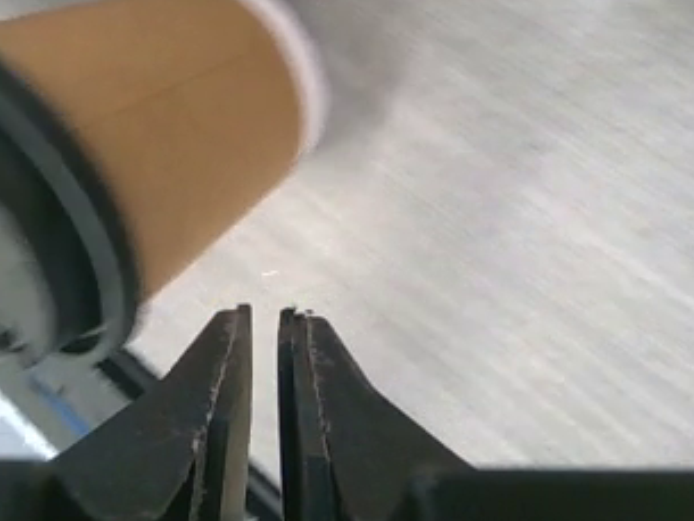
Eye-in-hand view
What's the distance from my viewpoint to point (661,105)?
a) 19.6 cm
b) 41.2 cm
a
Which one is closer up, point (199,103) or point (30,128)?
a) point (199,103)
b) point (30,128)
b
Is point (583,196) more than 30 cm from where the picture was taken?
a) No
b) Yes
a
